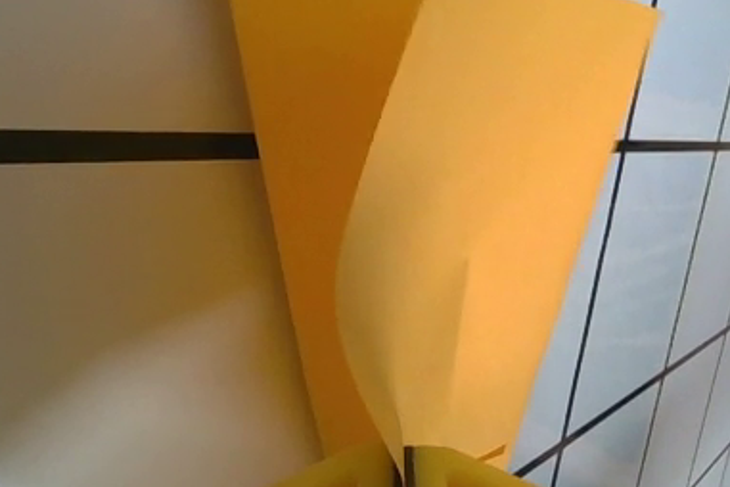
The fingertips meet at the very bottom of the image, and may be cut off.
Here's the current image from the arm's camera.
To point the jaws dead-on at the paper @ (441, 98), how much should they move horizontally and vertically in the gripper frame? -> Right by 0.006 m, then up by 0.037 m.
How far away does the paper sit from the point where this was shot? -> 0.113 m.
